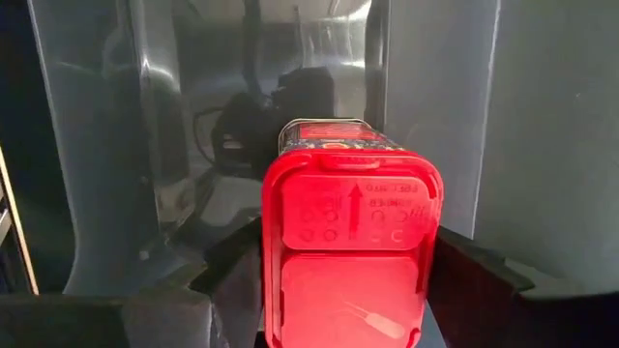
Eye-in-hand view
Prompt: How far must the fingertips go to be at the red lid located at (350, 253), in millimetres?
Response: Roughly 25 mm.

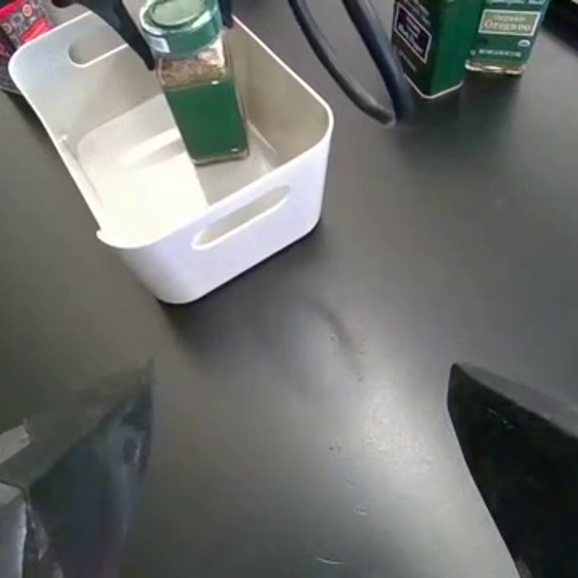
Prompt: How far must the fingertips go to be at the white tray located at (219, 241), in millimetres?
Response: Roughly 181 mm.

